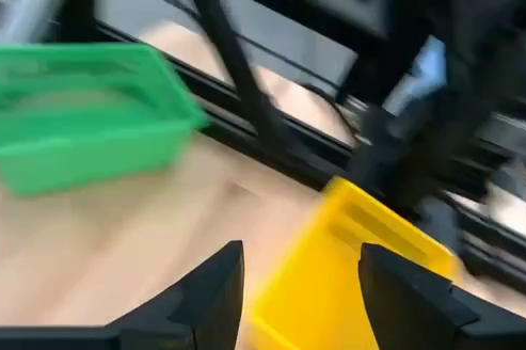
Input: How far in front of the tool tip does the green basket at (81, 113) sit along the gripper's axis, ignoring sideways offset?
Options: 15.6 centimeters | 45.7 centimeters | 31.9 centimeters | 22.3 centimeters
Output: 22.3 centimeters
Input: How far must I translate sideways so my jaws align with the green basket?
Options: 18.5 centimeters to the right | 18.5 centimeters to the left
Output: 18.5 centimeters to the left
Input: vertical gripper-frame offset to the green basket?
Output: 1.4 centimeters up
